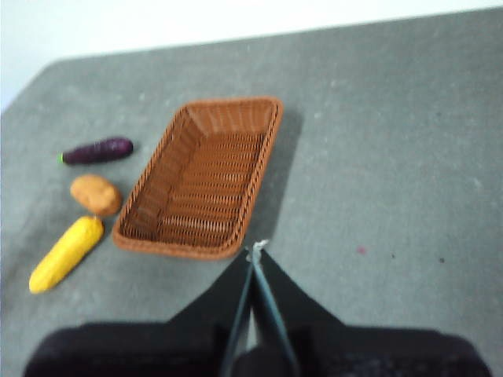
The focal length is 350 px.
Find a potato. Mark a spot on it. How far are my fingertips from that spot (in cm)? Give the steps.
Where the fingertips would meet: at (257, 255), depth ≈ 13.4 cm
Potato: at (91, 190), depth ≈ 56.8 cm
Forward = object depth - fingertip depth = 56.8 - 13.4 = 43.4 cm
Right of the fingertips ≈ -26.5 cm
Down from the fingertips ≈ -2.1 cm
Total distance = √(forward² + right² + down²) = √(43.4² + (-26.5)² + (-2.1)²) = 50.9 cm
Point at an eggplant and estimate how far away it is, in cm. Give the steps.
Position in the image: (112, 148)
Edge pixels: (94, 143), (98, 161)
Apparent span = √((98 - 94)² + (161 - 143)²) = 18 px
Actual span ≈ 3.4 cm
Distance = focal length × actual span / apparent span = 350 × 3.4 / 18 = 66.1 cm
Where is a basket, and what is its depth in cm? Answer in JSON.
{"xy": [187, 208], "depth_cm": 54.9}
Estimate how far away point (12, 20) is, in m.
0.938
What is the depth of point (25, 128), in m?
0.830
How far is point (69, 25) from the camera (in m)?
0.910
